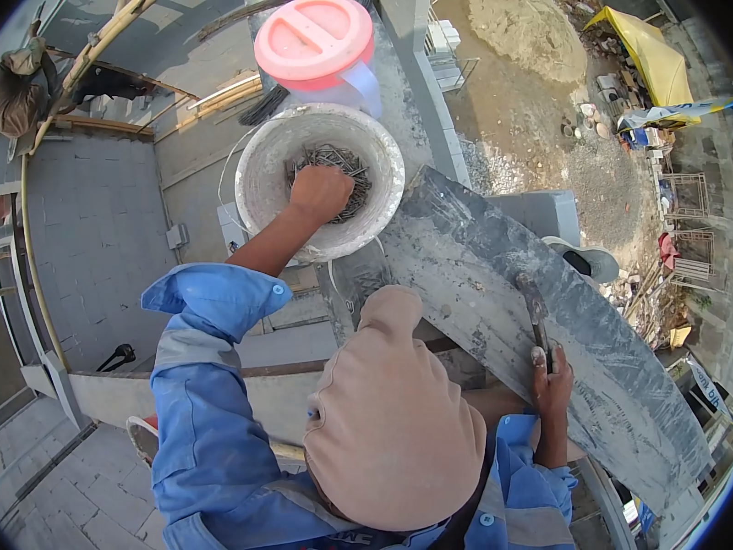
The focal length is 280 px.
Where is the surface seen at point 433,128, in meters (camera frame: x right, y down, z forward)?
(0.422, -0.902, 1.541)

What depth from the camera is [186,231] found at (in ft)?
8.029

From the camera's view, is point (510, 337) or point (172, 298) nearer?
point (172, 298)

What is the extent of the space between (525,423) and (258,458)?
16.77 inches

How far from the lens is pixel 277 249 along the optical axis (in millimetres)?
363

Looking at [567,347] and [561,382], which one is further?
[567,347]

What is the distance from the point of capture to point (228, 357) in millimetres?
284

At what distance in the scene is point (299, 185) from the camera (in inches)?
15.95

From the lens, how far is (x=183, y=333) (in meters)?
0.254

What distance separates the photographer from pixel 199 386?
8.59 inches

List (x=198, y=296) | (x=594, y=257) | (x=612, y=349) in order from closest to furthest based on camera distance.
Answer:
(x=198, y=296) → (x=612, y=349) → (x=594, y=257)

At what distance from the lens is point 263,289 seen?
0.328 m

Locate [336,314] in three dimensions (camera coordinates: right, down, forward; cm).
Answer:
(-6.5, 8.5, 60.6)

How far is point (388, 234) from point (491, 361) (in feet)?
1.024

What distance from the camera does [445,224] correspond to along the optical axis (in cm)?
49.9

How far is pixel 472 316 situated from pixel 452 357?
0.119 meters

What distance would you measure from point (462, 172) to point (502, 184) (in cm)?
393.6

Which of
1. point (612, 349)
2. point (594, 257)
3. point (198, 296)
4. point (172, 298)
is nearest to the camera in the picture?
point (198, 296)

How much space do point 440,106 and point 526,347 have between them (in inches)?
58.21

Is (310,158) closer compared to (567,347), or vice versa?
(567,347)

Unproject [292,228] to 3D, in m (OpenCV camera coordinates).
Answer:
(-0.101, -0.064, 0.375)

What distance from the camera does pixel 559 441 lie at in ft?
1.009

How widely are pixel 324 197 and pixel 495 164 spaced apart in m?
5.314
